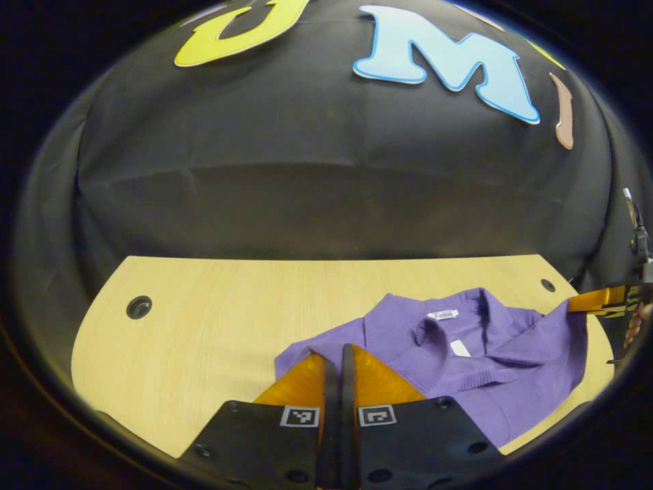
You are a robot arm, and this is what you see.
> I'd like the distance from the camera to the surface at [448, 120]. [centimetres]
It's about 26.6 cm away.
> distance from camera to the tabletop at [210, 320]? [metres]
The depth is 0.270 m.
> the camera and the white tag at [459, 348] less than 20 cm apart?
no
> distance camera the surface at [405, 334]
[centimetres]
I'd estimate 25.8 cm.
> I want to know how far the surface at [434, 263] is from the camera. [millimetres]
It's roughly 427 mm from the lens.
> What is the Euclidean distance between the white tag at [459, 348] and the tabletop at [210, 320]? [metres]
About 0.365 m, straight-line.
